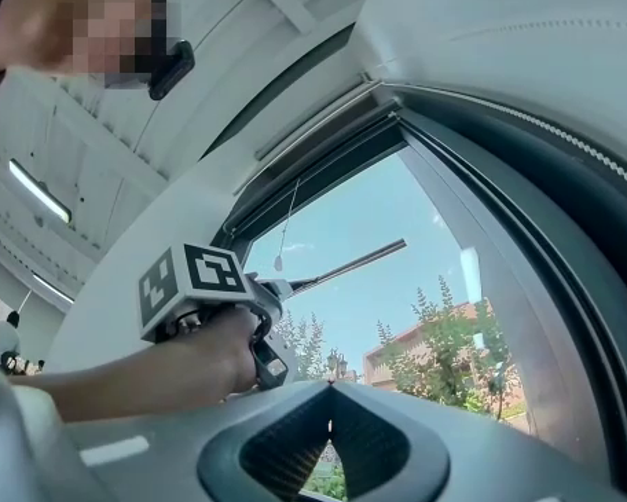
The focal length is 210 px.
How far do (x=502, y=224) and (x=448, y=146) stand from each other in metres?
0.137

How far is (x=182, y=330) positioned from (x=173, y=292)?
1.77 inches

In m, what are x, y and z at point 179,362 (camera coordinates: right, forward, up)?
(-0.098, 0.124, -0.076)

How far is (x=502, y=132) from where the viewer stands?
155 millimetres

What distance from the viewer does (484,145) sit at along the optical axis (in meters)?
0.197

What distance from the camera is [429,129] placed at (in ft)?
0.956

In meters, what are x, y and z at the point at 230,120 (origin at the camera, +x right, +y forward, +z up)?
(-0.531, 1.209, 0.834)

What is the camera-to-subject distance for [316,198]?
2.166ft

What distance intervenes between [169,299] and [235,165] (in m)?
1.033

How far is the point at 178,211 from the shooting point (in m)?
0.648

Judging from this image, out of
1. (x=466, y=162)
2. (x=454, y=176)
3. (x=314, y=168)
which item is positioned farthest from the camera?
(x=314, y=168)

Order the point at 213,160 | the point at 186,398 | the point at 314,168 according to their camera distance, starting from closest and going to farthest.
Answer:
the point at 186,398, the point at 314,168, the point at 213,160

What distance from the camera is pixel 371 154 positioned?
0.543 m

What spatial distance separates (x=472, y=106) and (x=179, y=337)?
394 mm

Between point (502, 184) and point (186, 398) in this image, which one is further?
point (502, 184)

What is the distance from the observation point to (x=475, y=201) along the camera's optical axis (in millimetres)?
204

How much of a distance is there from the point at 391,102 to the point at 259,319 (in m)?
0.567

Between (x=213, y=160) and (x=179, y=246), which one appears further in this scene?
(x=213, y=160)

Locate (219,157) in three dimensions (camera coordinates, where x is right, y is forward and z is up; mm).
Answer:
(-449, 940, 451)

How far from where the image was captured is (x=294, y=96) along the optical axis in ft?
3.369

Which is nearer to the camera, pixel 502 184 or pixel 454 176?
pixel 502 184

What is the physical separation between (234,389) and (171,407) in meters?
0.053

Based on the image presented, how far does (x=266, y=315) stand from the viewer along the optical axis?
18.2 centimetres
